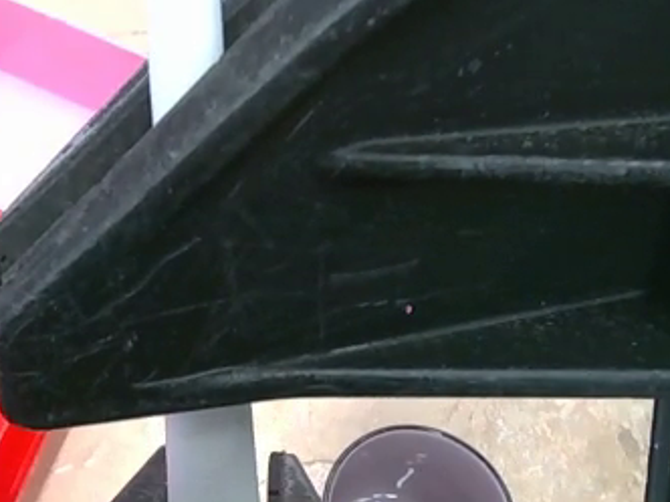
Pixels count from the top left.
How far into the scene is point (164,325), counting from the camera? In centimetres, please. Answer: About 7.1 centimetres
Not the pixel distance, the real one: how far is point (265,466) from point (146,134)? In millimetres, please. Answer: About 380 millimetres
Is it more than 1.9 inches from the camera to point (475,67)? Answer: Yes
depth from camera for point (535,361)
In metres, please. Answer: About 0.084 metres
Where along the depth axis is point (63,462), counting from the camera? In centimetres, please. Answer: About 41.4 centimetres
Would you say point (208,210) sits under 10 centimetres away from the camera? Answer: Yes
